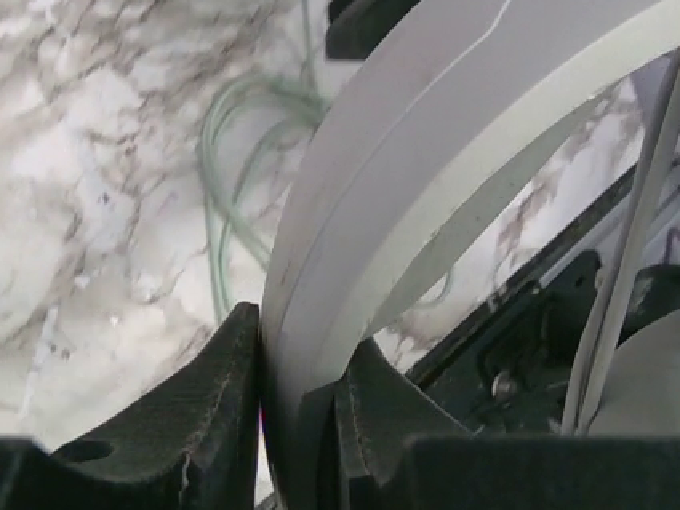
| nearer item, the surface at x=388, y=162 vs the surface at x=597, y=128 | The surface at x=388, y=162 |
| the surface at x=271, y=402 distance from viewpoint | 0.110 metres |
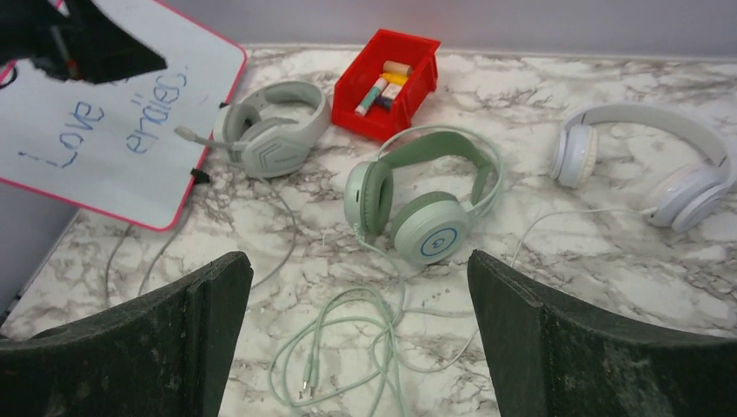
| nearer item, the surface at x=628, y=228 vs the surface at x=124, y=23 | The surface at x=628, y=228 |
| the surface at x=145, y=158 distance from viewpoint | 0.640 metres |
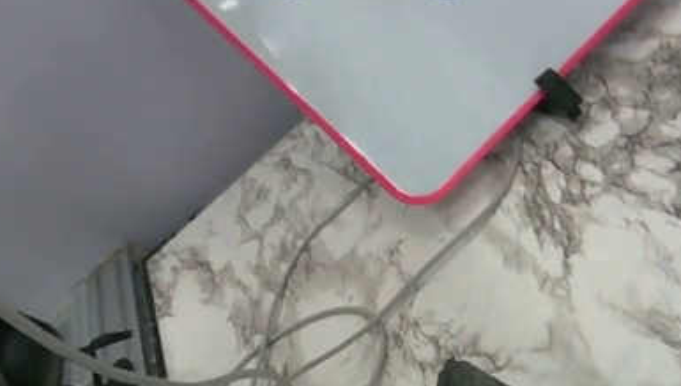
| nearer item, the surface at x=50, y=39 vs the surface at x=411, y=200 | The surface at x=411, y=200 |
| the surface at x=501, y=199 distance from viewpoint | 0.520 metres |
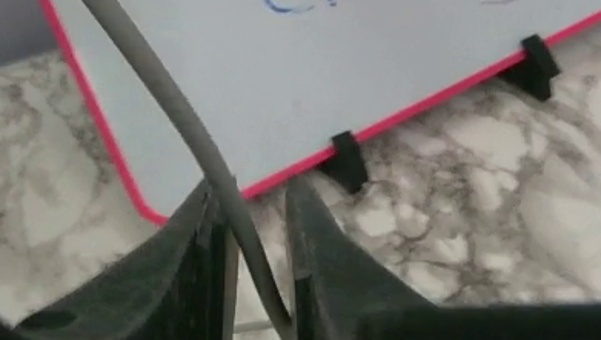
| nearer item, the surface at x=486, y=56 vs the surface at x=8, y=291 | The surface at x=8, y=291 |
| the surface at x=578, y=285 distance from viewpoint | 0.339 metres |
